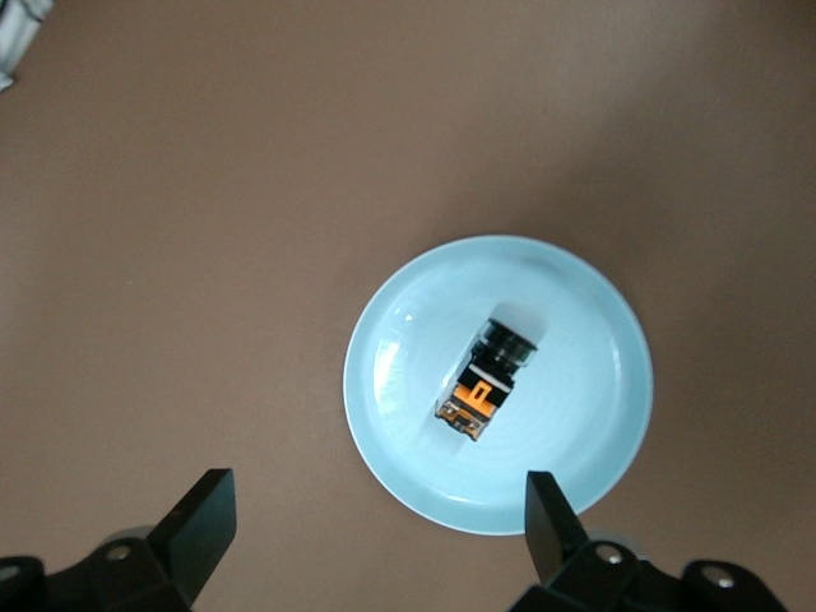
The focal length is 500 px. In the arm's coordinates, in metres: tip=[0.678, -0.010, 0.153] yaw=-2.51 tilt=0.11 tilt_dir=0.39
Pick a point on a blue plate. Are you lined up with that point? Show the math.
Blue plate: at (574, 417)
Going straight down, the gripper lands at: (422, 395)
Offset right in the picture ≈ 0.095 m
Offset up in the picture ≈ -0.014 m
Picture right, in the arm's axes = (cos(yaw), sin(yaw)) = (cos(-2.51), sin(-2.51)) = (-0.807, -0.590)
Picture up, in the arm's axes = (-sin(yaw), cos(yaw)) = (0.590, -0.807)
Move = offset right × picture right + offset up × picture up = 0.095 × (-0.807, -0.590) + (-0.014) × (0.590, -0.807) = (-0.085, -0.045) m
Target = tip + move = (0.678, -0.010) + (-0.085, -0.045) = (0.593, -0.055) m
Distance to move = √((-0.085)² + (-0.045)²) = 0.096 m
Lined up (within 0.02 m)? 0.096 ≥ 0.02, so no
